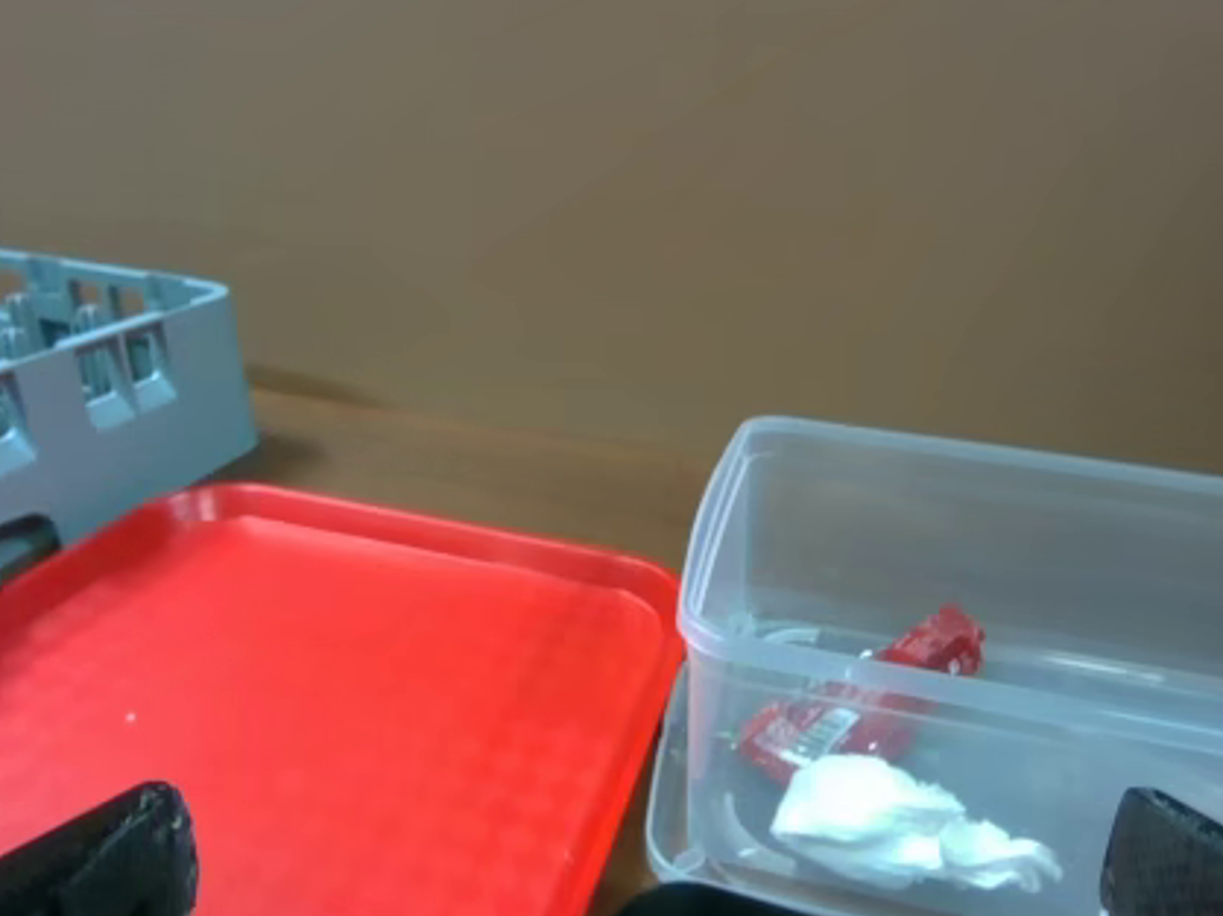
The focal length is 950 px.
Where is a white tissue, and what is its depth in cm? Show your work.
Position in the image: (870, 820)
Edge pixels: (790, 783), (1006, 886)
Size in pixels = √((1006 − 790)² + (886 − 783)²) = 239 px
Physical size ≈ 7.2 cm
Distance = focal length × physical size / size in pixels = 950 × 7.2 / 239 = 28.6 cm
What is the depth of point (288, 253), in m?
0.660
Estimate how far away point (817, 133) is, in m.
0.544
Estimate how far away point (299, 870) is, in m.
0.310
